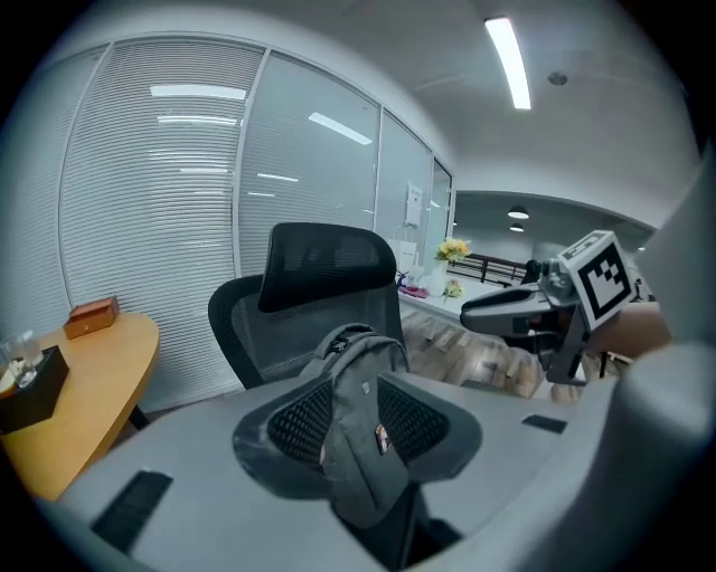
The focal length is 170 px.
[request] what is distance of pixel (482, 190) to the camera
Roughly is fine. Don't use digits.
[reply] two hundred forty-five centimetres
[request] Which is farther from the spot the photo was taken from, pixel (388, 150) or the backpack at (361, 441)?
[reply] pixel (388, 150)
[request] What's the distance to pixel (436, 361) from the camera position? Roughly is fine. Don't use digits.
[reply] one hundred forty-one centimetres
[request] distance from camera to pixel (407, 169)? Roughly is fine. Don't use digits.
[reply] one hundred seventy centimetres
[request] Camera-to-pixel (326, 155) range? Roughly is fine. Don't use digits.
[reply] one hundred four centimetres
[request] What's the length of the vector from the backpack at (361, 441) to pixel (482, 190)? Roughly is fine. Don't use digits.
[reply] three hundred eighty-three centimetres
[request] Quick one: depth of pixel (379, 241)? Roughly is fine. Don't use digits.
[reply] forty-four centimetres
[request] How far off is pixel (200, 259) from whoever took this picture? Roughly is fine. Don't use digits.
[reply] seventy-one centimetres
